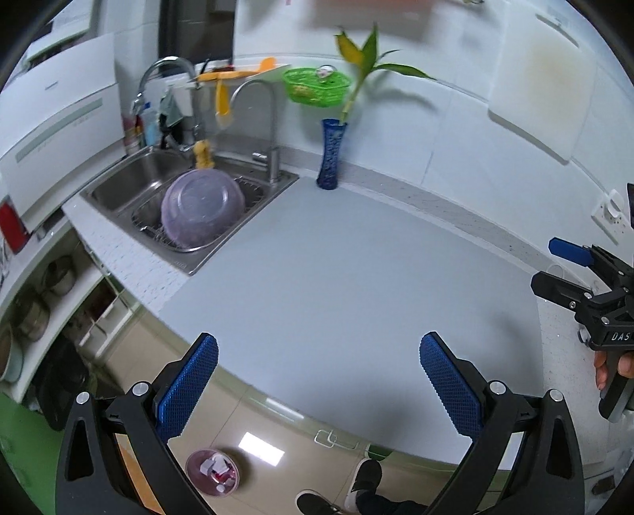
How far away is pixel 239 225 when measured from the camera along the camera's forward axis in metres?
0.47

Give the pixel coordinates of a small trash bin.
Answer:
(212,472)

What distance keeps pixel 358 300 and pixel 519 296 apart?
415 millimetres

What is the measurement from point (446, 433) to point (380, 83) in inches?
26.37

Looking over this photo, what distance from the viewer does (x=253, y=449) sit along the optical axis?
31.93 inches

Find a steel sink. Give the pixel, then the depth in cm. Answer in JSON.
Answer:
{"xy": [130, 178], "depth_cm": 71.7}

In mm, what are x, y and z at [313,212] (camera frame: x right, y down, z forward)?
(-13, -122, 527)

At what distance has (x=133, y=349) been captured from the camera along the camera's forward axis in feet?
3.29

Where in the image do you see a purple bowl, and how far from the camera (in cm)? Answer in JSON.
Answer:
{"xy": [202, 212], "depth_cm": 45.8}

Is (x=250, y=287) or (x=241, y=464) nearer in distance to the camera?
(x=250, y=287)

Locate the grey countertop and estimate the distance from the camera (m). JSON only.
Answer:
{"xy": [336, 258], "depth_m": 0.445}

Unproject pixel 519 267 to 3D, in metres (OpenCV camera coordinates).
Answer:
(0.543, -0.002, 0.498)

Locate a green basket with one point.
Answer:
(317,85)

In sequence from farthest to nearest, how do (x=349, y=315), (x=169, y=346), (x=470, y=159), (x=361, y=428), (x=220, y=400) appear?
(x=169, y=346)
(x=220, y=400)
(x=470, y=159)
(x=349, y=315)
(x=361, y=428)

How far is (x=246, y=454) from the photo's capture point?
0.79 meters

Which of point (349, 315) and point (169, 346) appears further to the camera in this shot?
point (169, 346)

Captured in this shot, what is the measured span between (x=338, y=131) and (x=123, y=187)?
2.794 feet

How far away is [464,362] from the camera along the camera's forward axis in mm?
79

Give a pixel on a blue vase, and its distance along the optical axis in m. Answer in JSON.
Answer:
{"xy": [330, 155], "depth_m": 0.529}

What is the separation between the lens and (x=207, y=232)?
467 mm

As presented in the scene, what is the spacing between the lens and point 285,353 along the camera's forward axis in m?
0.32

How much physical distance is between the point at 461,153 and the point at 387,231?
10.38 inches

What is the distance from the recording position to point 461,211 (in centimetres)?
53.2
